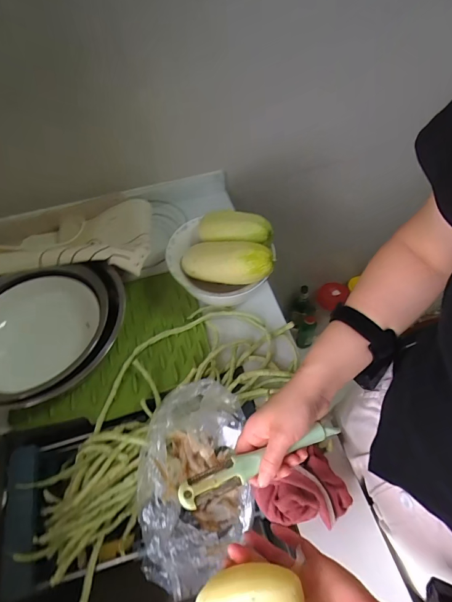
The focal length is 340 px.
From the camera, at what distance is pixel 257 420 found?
38.6 centimetres

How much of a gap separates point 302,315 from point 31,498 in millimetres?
1163

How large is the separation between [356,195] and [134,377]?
1004 millimetres

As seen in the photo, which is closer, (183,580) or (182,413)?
(183,580)

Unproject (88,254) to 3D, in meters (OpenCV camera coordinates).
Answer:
(-0.249, -0.085, 0.627)

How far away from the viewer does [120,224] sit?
761 mm

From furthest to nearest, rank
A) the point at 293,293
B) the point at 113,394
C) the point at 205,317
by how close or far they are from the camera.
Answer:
the point at 293,293 → the point at 205,317 → the point at 113,394

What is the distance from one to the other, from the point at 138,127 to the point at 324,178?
682 millimetres

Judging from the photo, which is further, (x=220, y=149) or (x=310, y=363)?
(x=220, y=149)

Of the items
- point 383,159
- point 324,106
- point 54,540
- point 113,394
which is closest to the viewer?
point 54,540

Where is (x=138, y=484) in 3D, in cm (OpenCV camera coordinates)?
(-12.6, 26.5, 49.7)

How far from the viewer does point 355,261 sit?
55.92 inches

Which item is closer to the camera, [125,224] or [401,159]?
[125,224]

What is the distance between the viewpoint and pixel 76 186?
812mm

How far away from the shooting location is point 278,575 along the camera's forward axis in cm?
31.2

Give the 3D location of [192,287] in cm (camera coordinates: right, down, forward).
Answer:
(-6.0, -2.5, 61.7)

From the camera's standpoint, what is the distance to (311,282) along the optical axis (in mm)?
1401

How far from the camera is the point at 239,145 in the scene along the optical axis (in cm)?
77.7

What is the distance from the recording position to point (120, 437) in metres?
0.506

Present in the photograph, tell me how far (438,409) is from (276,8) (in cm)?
48.1

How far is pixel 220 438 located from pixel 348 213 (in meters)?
1.026

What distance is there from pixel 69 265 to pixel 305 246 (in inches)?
34.70

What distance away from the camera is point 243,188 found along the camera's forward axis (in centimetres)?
94.8
